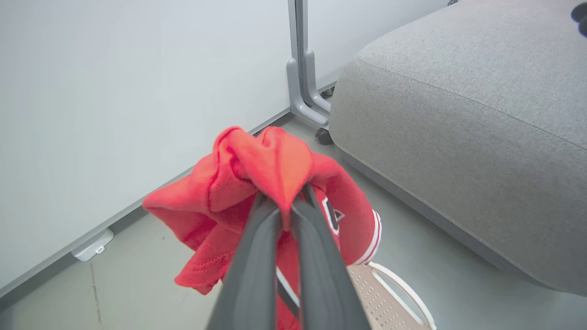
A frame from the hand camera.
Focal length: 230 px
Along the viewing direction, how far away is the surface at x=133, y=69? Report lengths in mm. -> 426 mm.
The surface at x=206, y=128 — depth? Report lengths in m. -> 0.607 m.
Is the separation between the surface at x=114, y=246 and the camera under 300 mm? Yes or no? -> No.
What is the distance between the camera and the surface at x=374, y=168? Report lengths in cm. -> 51.7 cm.
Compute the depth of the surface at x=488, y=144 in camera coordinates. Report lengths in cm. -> 31.4 cm.
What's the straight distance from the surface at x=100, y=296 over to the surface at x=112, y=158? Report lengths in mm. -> 321 mm.
